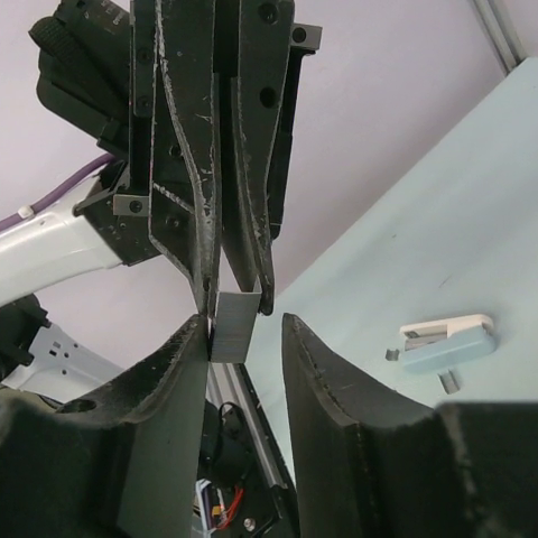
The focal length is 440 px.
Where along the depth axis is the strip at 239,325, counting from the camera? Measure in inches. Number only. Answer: 5.5
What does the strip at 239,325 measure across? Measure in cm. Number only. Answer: 1.2
